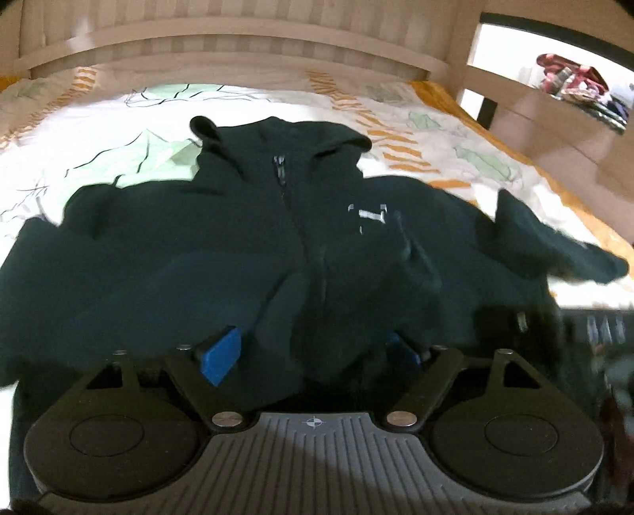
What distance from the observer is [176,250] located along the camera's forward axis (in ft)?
0.604

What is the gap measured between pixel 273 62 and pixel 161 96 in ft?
1.490

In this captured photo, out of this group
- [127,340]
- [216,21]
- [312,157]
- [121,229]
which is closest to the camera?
[127,340]

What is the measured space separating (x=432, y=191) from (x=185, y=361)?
0.308m

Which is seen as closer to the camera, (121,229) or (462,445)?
(462,445)

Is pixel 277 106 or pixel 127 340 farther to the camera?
pixel 277 106

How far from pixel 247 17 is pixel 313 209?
924mm

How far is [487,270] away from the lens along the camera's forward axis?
22.3cm

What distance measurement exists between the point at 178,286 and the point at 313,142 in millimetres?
260

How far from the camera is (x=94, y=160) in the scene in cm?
31.4

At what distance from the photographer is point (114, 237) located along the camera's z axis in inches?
6.96

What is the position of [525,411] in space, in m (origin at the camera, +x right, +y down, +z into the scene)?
(0.053, 0.036, 0.053)

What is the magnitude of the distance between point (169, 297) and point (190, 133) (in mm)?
336

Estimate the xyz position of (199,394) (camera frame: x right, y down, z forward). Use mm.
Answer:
(-30, 34, 69)

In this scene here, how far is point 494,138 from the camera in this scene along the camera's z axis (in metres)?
0.685

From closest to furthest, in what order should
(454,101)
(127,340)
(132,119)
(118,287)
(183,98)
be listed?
(127,340), (118,287), (132,119), (183,98), (454,101)

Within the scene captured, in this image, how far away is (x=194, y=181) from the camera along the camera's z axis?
0.260m

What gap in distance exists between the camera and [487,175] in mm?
465

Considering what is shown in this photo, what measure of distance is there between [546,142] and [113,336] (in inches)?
38.91

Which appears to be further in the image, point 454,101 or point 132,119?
point 454,101

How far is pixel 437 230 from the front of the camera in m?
0.257

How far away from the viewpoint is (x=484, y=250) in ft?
0.795

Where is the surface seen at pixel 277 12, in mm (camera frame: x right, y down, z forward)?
(-122, -866, 730)
